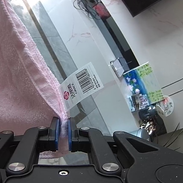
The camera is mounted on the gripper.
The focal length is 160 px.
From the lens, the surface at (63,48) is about 151 cm away.
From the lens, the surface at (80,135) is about 10 cm away.
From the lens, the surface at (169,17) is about 124 cm away.
